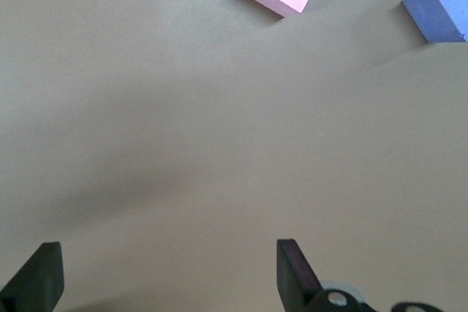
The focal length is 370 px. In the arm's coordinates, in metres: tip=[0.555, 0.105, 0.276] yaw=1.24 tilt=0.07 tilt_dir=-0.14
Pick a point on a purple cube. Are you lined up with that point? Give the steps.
Purple cube: pixel (452, 2)
Going straight down, the gripper lands at: (180, 120)
Gap right in the image ~ 0.278 m
Gap up in the image ~ 0.129 m
Image right, in the arm's axes = (cos(yaw), sin(yaw)) = (cos(1.24), sin(1.24)) = (0.325, 0.946)
Image up, in the arm's axes = (-sin(yaw), cos(yaw)) = (-0.946, 0.325)
Move = gap right * image right + gap up * image up = 0.278 * (0.325, 0.946) + 0.129 * (-0.946, 0.325) = (-0.032, 0.305) m
Target = tip + move = (0.555, 0.105) + (-0.032, 0.305) = (0.523, 0.410) m
Length of the move = sqrt((-0.032)**2 + 0.305**2) = 0.307 m
Lined up (within 0.02 m)? 0.307 >= 0.02, so no
